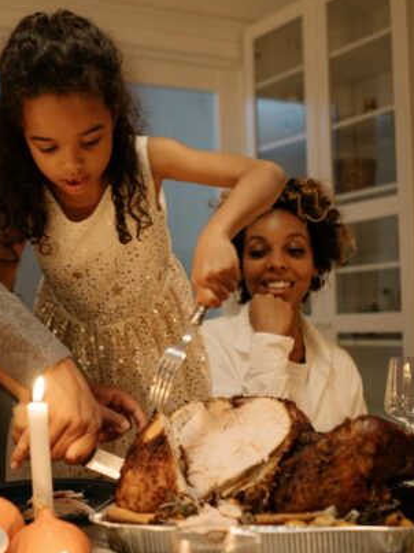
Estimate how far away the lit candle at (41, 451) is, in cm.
91.1
